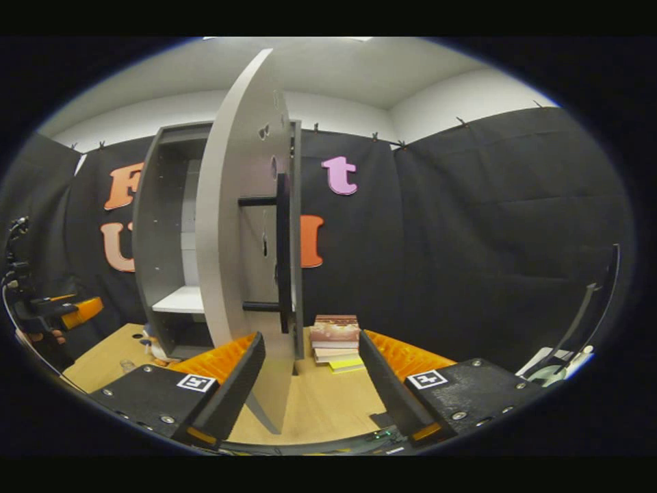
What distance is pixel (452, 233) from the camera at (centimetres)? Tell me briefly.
102 cm.
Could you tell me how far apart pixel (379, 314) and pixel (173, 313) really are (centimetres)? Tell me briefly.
~108 cm
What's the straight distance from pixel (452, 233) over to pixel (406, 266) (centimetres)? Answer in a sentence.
The distance is about 40 cm.
